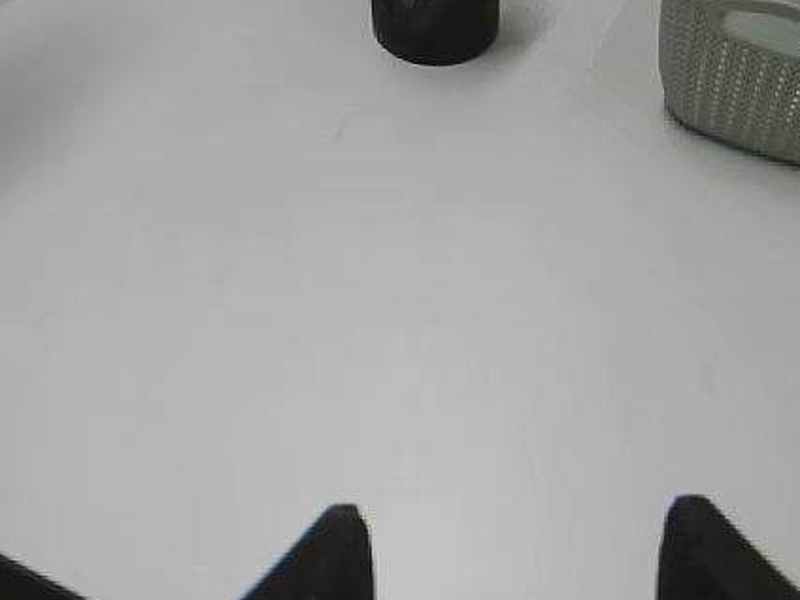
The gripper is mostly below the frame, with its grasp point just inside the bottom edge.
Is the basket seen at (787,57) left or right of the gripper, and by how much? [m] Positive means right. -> +0.139
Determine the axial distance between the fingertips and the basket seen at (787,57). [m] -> 0.380
